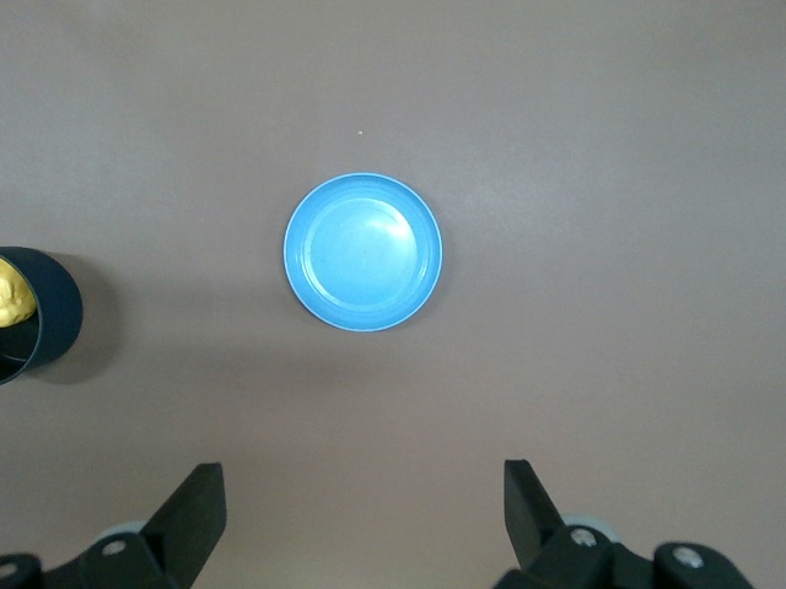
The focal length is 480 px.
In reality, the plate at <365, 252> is 7.8 in wide.
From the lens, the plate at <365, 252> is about 23.9 in away.
